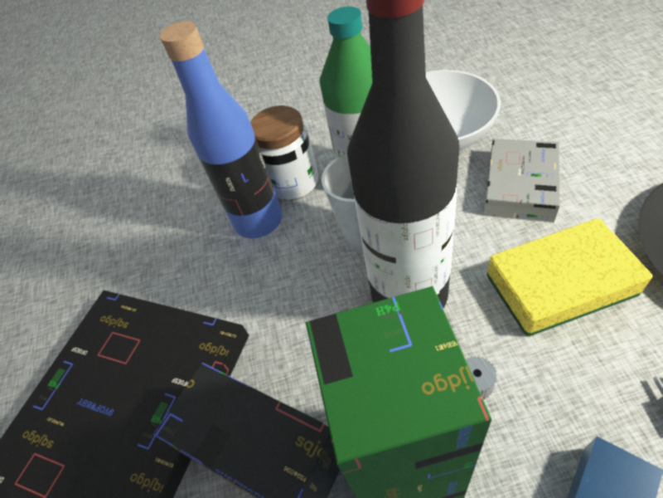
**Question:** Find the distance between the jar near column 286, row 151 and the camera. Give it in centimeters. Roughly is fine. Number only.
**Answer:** 51

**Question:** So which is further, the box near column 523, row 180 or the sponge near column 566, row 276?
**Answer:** box

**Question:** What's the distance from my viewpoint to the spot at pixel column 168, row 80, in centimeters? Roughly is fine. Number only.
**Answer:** 78

